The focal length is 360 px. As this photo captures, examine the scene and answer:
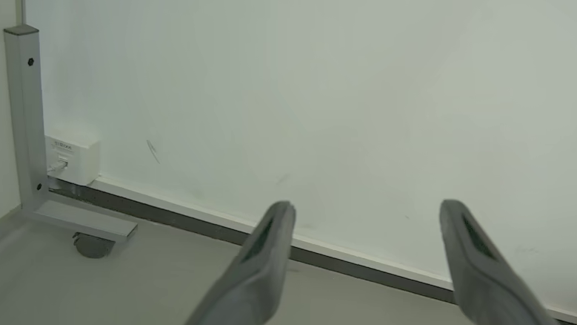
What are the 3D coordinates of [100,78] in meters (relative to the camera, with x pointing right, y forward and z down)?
(-0.339, 0.733, -0.153)

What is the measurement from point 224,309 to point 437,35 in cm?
62.0

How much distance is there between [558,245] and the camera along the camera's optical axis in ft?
2.274

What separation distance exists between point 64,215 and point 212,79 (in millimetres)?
358

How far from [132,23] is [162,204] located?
1.163ft

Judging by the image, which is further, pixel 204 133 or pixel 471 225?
pixel 204 133

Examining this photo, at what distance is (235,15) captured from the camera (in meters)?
0.637

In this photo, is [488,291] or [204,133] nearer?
[488,291]

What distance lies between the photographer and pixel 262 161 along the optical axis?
74.4 cm

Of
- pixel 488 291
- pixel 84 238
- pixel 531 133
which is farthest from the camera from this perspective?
pixel 84 238

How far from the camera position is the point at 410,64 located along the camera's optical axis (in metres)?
0.608

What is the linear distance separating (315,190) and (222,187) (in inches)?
7.66

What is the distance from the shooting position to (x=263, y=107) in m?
0.696

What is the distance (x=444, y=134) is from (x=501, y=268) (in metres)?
0.631

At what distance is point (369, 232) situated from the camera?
0.769 m

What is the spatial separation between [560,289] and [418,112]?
0.580 m

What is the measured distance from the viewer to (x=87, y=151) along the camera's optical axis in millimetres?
763

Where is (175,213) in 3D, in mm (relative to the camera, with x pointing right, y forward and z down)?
(-237, 822, 111)

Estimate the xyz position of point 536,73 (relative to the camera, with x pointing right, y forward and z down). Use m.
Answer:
(0.431, 0.567, -0.160)

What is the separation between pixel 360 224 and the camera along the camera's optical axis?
765 mm

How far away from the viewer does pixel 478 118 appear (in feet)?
2.034

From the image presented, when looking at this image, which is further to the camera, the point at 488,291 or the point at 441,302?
the point at 441,302

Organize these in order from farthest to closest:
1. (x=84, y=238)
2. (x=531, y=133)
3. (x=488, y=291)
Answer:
(x=84, y=238) → (x=531, y=133) → (x=488, y=291)
